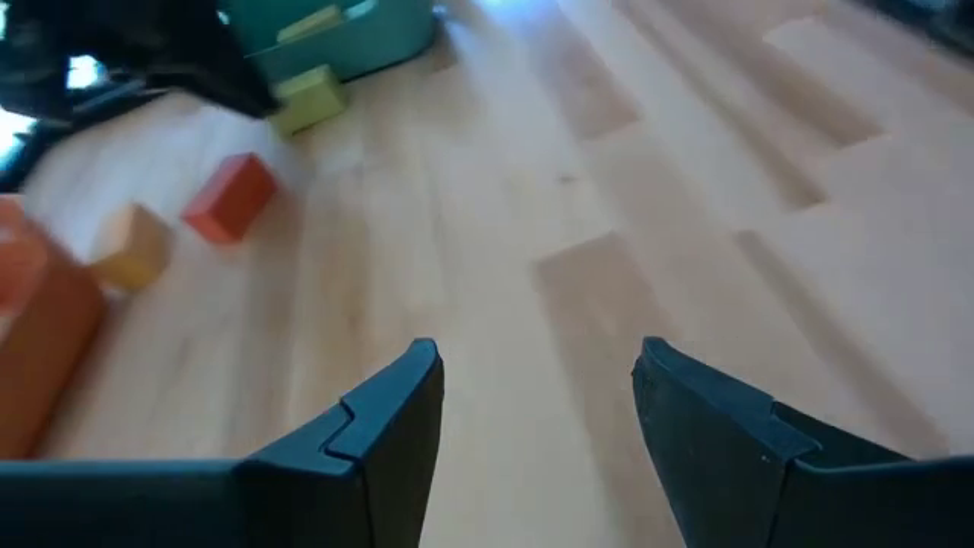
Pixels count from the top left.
If this photo were rotated 180 degrees, which side of the green block at (311, 99) would the tan block at (131, 248) be on: right or left?
Right.

If a finger tracing straight across the picture must touch the green block at (311, 99) before the tan block at (131, 248), does it start from the left or right?
Right.

